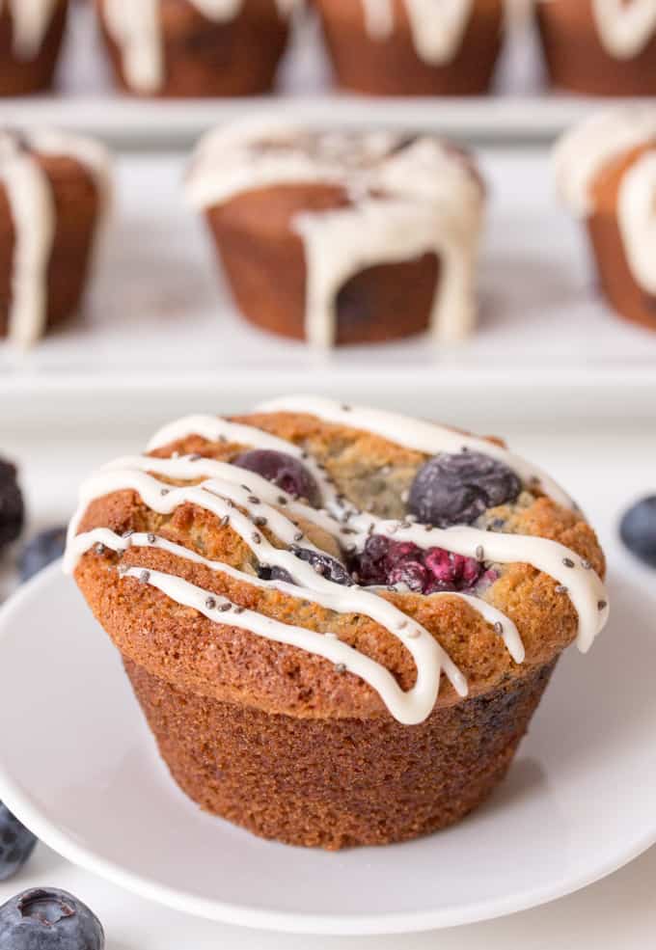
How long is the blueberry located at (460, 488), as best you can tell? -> 15 mm
